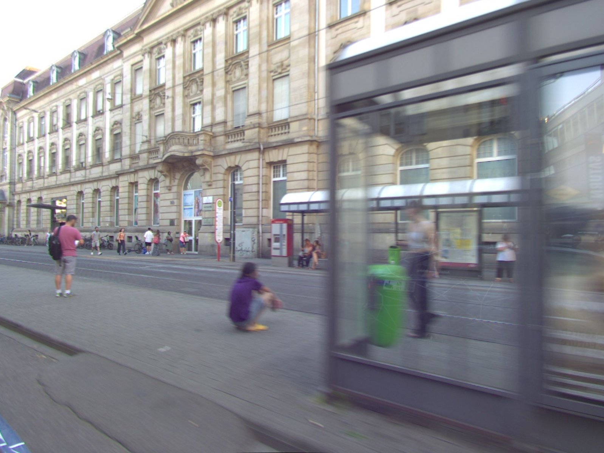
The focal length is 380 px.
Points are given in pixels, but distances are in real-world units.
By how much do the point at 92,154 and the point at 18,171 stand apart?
2000 cm

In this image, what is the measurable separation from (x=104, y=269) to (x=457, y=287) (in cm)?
1331

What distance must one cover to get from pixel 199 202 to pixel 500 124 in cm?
2333

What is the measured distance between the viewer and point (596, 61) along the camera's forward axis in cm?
201

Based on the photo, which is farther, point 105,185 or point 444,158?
point 105,185

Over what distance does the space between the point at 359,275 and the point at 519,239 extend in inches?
423

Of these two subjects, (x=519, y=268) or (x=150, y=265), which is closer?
(x=519, y=268)

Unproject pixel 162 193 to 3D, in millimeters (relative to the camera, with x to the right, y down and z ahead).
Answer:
(-10190, -2311, 27003)

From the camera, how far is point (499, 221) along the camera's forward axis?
15837 mm

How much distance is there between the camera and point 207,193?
79.2ft

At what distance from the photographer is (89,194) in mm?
35253

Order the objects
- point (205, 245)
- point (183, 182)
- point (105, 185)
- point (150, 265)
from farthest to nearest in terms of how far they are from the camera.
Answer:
point (105, 185), point (183, 182), point (205, 245), point (150, 265)

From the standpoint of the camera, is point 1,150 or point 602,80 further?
point 1,150

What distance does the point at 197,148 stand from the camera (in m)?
23.7

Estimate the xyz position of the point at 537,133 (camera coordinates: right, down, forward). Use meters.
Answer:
(1.30, -0.50, 2.15)

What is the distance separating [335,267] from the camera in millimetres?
13936

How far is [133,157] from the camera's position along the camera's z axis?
30.2m

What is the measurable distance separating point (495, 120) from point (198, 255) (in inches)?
873

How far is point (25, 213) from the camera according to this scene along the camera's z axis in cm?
4480

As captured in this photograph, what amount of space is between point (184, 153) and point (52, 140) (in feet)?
87.6

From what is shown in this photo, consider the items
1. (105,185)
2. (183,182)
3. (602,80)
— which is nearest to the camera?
(602,80)

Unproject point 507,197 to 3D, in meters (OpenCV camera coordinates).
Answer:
(5.43, -0.75, 10.25)

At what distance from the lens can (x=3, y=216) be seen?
47.2 metres
